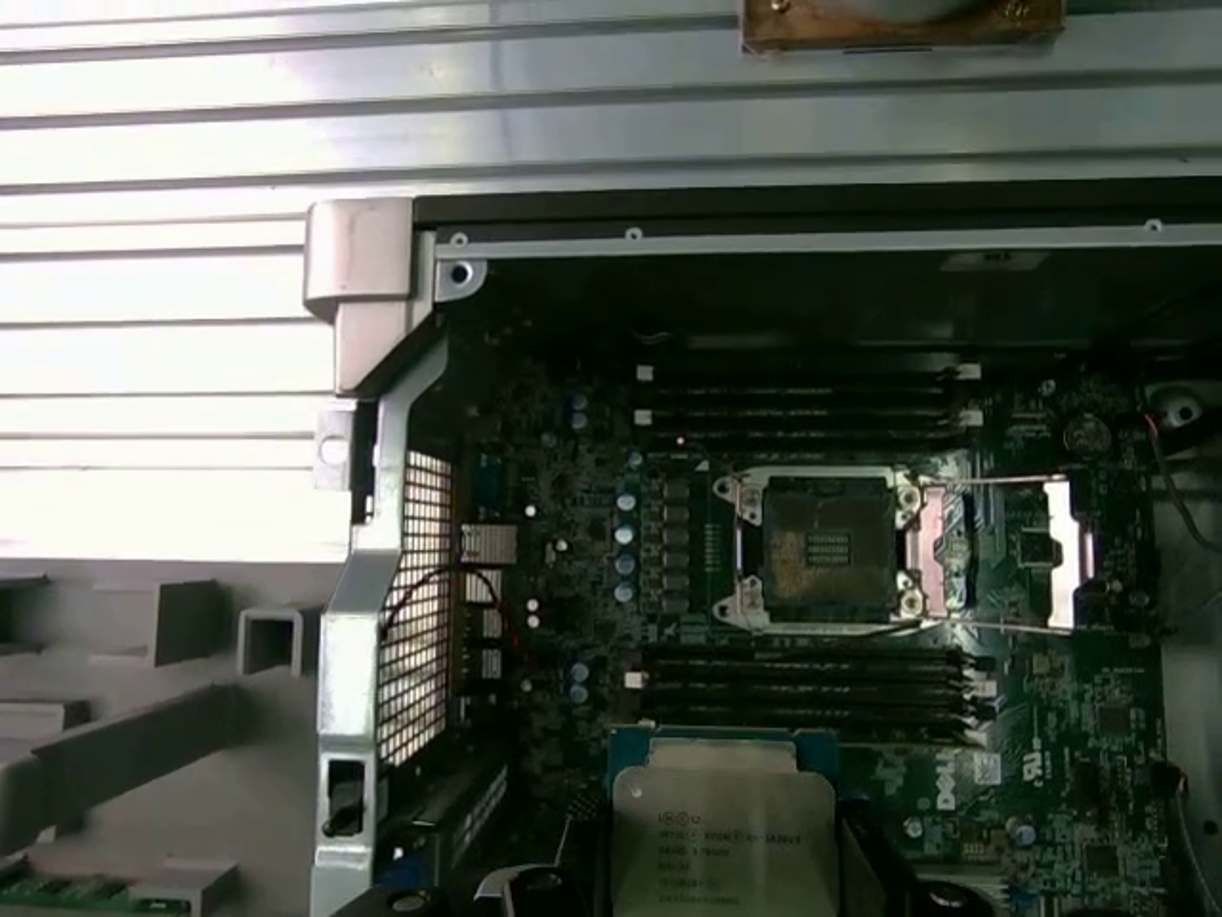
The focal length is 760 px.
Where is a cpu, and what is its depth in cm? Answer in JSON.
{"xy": [724, 828], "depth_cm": 14.5}
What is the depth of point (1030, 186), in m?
0.196
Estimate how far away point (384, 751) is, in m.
0.240
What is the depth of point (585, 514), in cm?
34.6
